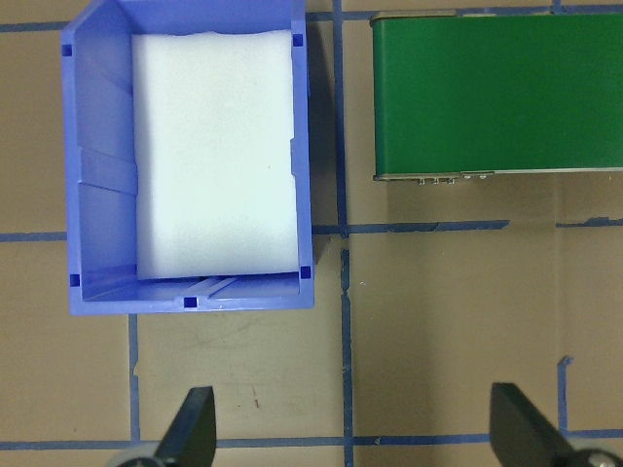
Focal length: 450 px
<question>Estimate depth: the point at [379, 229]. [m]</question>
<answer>Approximately 0.505 m.</answer>
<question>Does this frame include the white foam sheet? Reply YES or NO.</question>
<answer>YES</answer>
